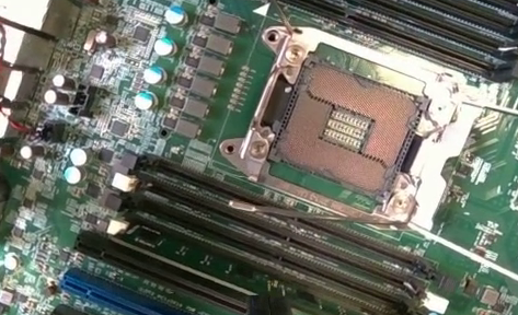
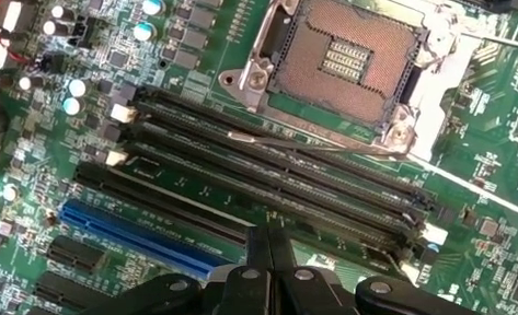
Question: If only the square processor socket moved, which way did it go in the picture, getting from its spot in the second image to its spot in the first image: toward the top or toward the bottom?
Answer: toward the bottom

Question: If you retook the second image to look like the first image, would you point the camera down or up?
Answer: up

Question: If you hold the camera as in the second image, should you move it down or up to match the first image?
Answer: up

